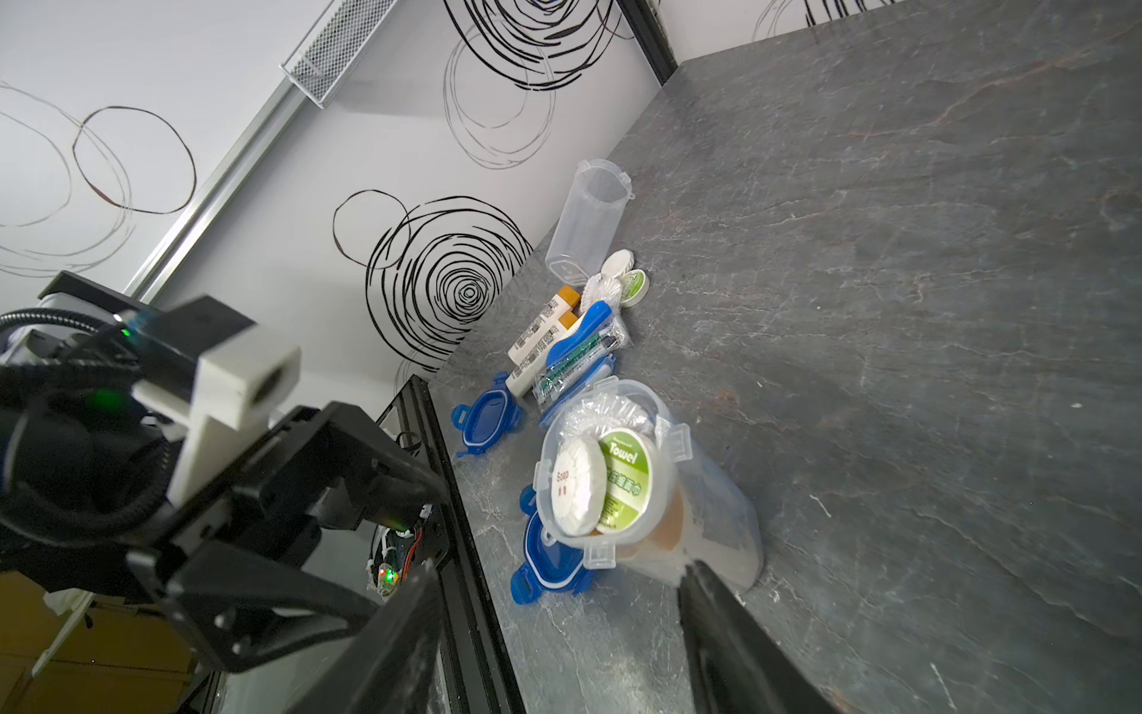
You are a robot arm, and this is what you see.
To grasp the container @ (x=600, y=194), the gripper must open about 7.5 cm.
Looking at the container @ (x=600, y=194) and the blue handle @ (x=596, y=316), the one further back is the container.
